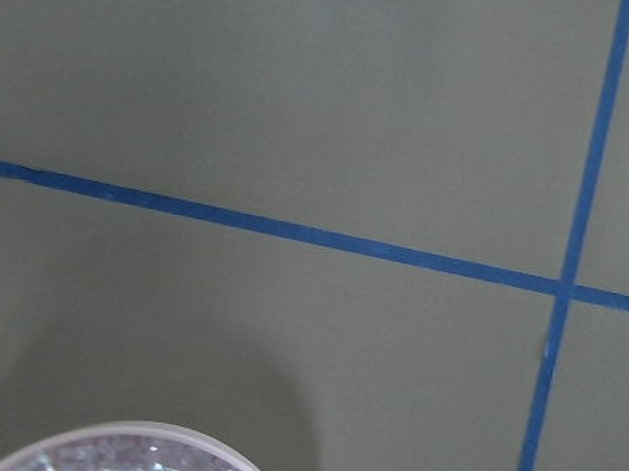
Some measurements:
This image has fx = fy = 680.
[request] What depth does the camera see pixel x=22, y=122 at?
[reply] 16.1 in
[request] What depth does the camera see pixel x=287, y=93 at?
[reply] 16.5 in
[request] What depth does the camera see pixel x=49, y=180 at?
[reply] 16.2 in
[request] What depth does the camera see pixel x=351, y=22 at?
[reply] 16.6 in
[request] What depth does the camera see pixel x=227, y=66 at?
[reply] 16.4 in
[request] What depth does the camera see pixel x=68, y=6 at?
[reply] 16.1 in
